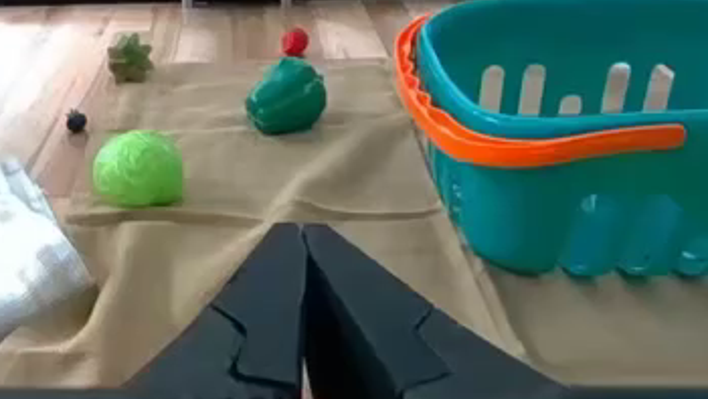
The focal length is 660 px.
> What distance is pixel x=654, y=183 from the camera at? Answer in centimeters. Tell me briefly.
Pixel x=654, y=183 lies at roughly 29.3 centimeters from the camera.
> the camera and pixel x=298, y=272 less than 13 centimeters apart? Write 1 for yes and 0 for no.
1
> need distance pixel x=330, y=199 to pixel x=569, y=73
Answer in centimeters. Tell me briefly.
Pixel x=330, y=199 and pixel x=569, y=73 sit about 17.0 centimeters from each other.
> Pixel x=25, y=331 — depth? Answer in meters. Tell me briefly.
The distance from the camera to pixel x=25, y=331 is 0.271 meters.
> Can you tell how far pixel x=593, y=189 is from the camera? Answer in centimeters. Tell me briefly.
Pixel x=593, y=189 appears at a camera distance of 29.5 centimeters.
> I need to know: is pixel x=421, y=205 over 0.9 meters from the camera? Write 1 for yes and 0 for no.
0
